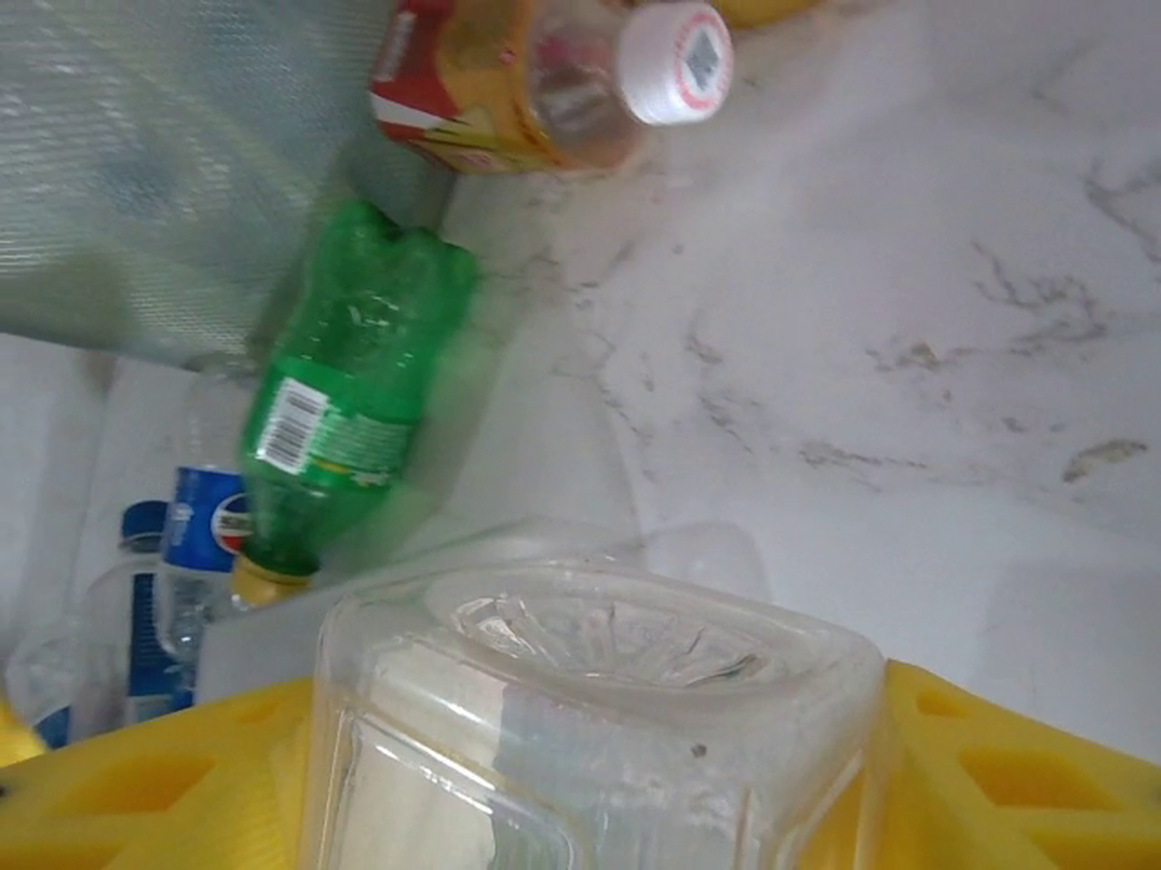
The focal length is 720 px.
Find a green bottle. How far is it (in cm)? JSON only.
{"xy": [345, 399], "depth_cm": 25.3}
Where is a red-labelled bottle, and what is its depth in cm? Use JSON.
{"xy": [528, 73], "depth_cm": 20.7}
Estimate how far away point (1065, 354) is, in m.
0.148
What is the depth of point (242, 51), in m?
0.243
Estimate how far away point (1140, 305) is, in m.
0.141
